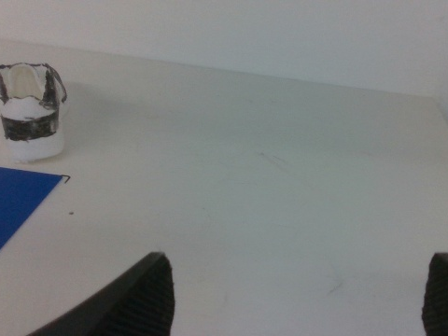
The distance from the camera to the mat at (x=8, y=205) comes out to 334 mm.
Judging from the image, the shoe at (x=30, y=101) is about 84 mm long.
